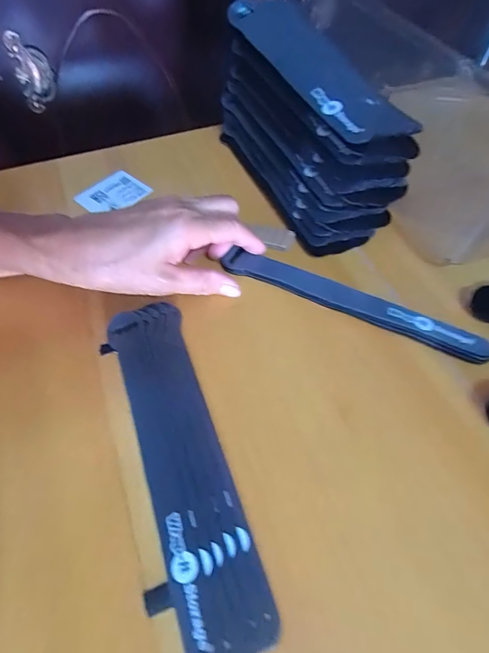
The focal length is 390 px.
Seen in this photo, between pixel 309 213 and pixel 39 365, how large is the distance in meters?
0.234

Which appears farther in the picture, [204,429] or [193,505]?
[204,429]

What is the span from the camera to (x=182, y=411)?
0.818ft

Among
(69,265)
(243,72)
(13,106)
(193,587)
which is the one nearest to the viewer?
(193,587)

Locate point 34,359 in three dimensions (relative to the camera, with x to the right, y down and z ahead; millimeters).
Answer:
(-147, 22, 269)

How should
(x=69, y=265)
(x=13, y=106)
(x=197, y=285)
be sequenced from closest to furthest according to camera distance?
(x=69, y=265), (x=197, y=285), (x=13, y=106)

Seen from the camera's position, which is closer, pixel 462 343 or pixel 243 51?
pixel 462 343

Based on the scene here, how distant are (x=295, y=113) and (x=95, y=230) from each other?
0.178 meters

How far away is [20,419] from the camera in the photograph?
0.250 m

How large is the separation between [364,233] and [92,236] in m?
0.212

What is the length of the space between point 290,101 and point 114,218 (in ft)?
0.540

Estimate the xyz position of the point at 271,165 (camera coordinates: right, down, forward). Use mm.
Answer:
(24, -147, 344)

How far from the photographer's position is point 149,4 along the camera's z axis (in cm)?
43.0

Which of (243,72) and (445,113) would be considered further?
(445,113)

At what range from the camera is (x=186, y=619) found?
19.8 cm

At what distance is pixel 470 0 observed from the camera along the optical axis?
19.18 inches

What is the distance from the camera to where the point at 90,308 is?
0.933 ft

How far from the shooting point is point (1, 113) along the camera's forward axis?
445 mm

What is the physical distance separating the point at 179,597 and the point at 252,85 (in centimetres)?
37.1

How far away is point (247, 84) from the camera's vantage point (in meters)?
0.336

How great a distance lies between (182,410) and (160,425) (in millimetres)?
16

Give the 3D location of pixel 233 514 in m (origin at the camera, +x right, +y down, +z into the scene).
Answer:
(-0.007, 0.099, 0.220)

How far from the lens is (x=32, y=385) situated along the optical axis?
0.853ft
